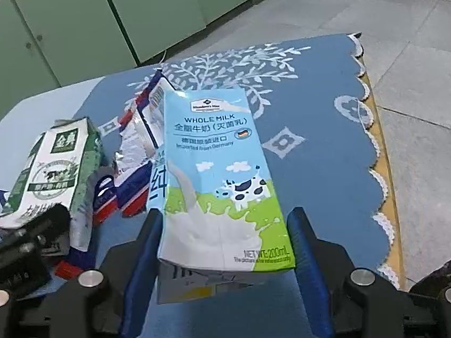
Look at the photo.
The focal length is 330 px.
* **grip width for the light blue whole milk carton:** 52 millimeters
* **closer one (the blue tablecloth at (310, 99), the light blue whole milk carton):** the light blue whole milk carton
